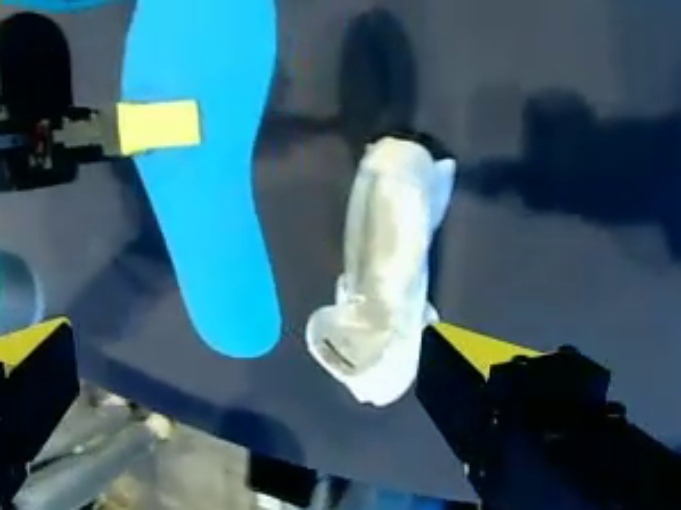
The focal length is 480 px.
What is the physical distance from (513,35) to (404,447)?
496 mm

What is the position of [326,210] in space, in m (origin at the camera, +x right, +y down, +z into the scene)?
(-0.015, -0.050, 0.539)

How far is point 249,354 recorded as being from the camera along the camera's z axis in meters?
0.280

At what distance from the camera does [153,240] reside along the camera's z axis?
62.9cm

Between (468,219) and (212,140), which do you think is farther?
(468,219)

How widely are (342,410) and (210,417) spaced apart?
21.3cm

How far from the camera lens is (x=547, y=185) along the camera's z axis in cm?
45.8

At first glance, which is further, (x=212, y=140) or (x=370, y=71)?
(x=370, y=71)

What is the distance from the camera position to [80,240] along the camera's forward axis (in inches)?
26.82

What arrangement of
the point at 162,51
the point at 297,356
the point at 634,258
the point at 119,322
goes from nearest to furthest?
the point at 162,51 < the point at 634,258 < the point at 297,356 < the point at 119,322

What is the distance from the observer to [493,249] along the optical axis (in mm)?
493

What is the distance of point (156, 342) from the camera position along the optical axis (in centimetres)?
67.8

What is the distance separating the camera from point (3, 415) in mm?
71

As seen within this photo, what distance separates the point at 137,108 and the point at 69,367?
151 millimetres

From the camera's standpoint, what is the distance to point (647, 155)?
41.6cm

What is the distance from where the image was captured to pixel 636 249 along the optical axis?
1.456ft

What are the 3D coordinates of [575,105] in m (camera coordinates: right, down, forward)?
(0.243, -0.134, 0.428)

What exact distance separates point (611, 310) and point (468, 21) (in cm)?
34.4

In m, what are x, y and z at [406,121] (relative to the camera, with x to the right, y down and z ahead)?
(0.071, -0.136, 0.484)

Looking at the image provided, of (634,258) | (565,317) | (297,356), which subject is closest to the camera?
(634,258)

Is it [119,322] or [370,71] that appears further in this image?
[119,322]

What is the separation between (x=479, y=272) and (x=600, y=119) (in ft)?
0.663

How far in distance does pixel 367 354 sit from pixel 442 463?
0.901ft
